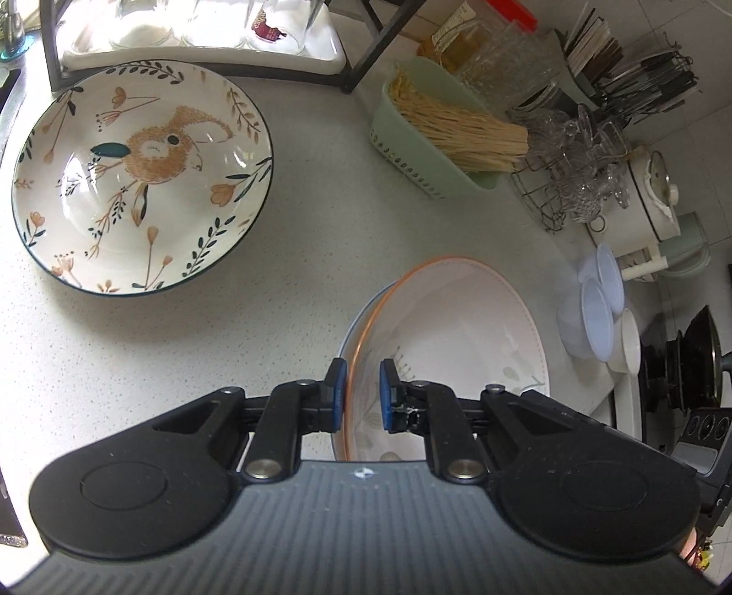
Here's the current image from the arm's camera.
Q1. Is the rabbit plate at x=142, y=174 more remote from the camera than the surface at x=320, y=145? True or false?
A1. false

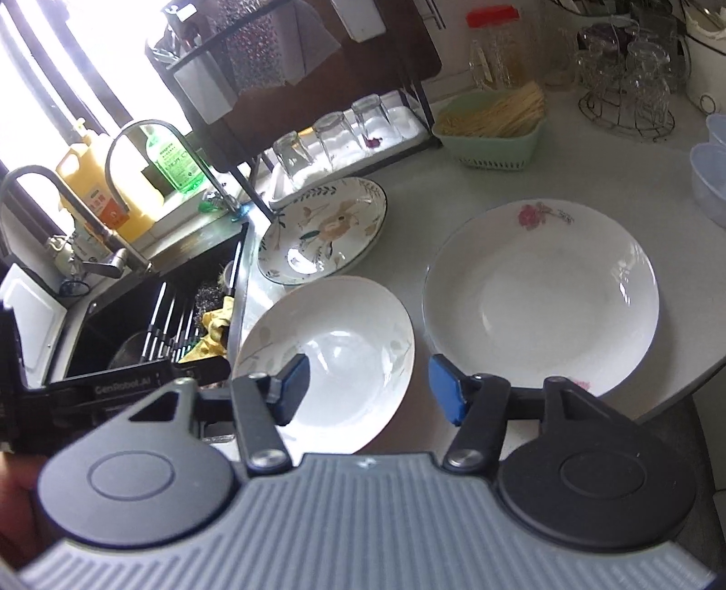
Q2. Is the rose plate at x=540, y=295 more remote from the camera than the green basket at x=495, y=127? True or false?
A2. false

